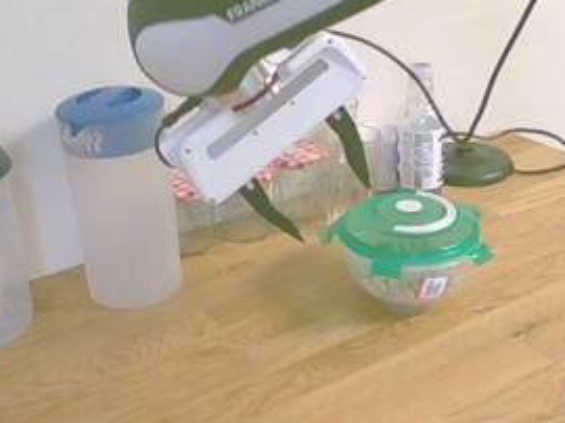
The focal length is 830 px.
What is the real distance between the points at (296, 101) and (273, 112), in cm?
2.4
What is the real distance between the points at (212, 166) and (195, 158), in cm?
1.9
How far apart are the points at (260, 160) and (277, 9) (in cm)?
27.3
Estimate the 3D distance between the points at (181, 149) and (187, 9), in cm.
21.7
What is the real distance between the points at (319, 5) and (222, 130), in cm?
26.8
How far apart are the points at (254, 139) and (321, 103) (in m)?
0.074
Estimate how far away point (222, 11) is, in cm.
56.0
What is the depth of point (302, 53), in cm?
76.5
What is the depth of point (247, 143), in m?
0.790
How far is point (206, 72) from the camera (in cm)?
59.9
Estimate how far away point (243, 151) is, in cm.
79.1
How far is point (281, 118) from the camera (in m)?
0.792
